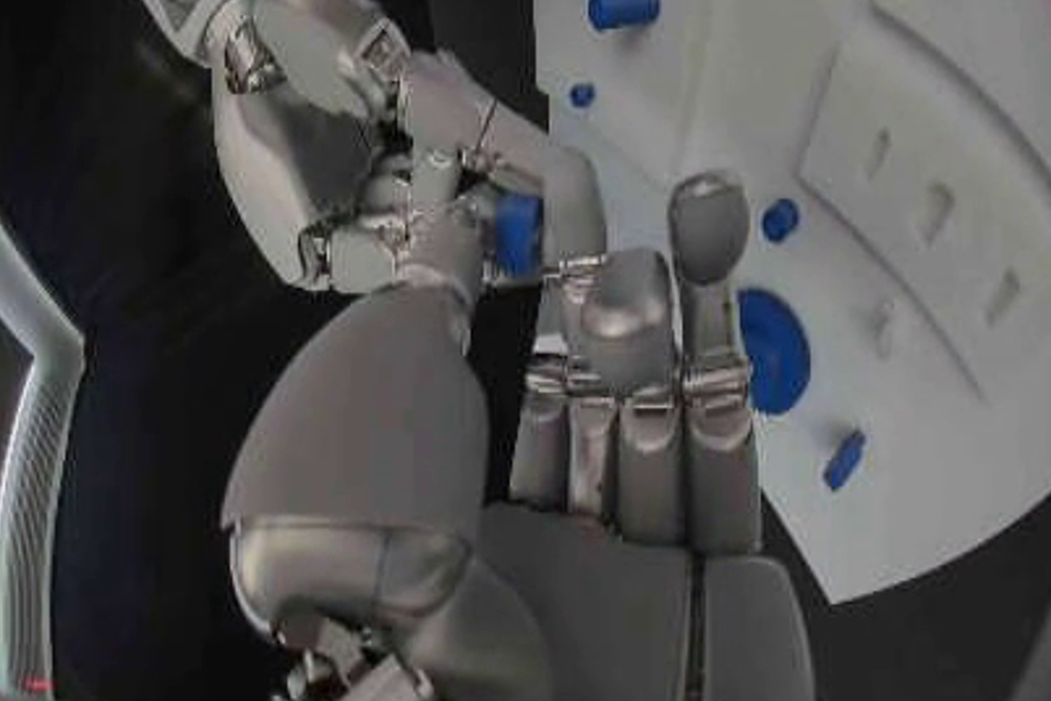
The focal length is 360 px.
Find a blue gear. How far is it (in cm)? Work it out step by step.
Location: (775, 351)
Endpoints: (767, 291), (787, 409)
Span in pixels = sqrt((787 - 767)**2 + (409 - 291)**2) = 120 px
Real span ~ 5.4 cm
Distance = focal length * real span / span in pixels = 360 * 5.4 / 120 = 16.2 cm
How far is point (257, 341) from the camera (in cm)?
84.4
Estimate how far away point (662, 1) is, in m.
0.144
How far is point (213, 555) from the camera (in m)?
0.543
